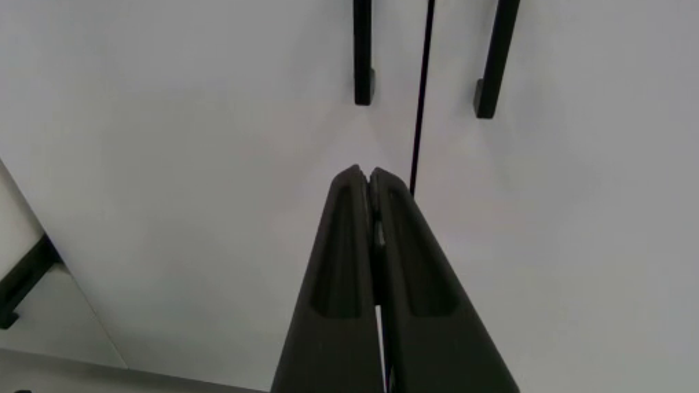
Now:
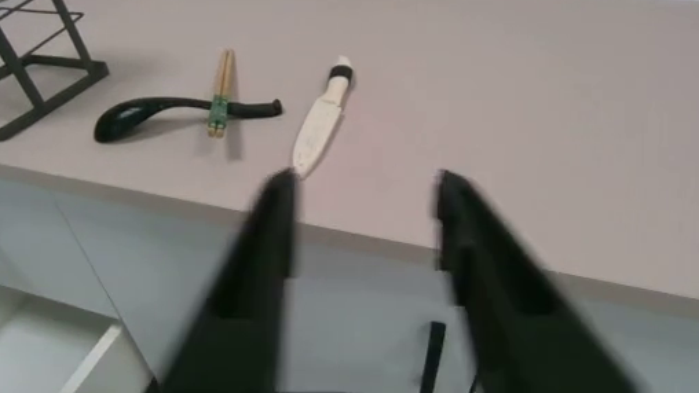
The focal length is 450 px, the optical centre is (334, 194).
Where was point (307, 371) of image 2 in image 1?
[212, 132]
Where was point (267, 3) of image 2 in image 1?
out of view
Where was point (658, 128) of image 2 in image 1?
out of view
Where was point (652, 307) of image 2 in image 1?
out of view
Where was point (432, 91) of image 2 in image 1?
out of view
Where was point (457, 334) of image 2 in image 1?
out of view
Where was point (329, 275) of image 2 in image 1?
out of view
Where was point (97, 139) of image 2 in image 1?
out of view
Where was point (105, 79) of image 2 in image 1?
out of view
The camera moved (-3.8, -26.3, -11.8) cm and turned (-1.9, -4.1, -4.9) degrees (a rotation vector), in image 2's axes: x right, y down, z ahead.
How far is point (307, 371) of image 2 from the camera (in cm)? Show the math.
Match in image 1: (212, 132)
Lens distortion: small
Without the rotation = (212, 132) rotated by (1.9, 4.1, 4.9) degrees = (252, 109)
Parallax in y = 109 − 371 = -262 px
Pixels from centre = 109 − 194 = -85 px
Depth = (focal length × move down − pixels from centre × move ahead) ÷ parallax = (450 × (-26.3) − (-85) × (-11.8)) ÷ (-262) = (-11835 − 1003) ÷ (-262) = -12838 ÷ (-262) = 49.0 cm
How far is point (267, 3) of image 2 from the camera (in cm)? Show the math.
Match in image 1: out of view, so can't triangulate
Estimated depth ≈ 70.5 cm
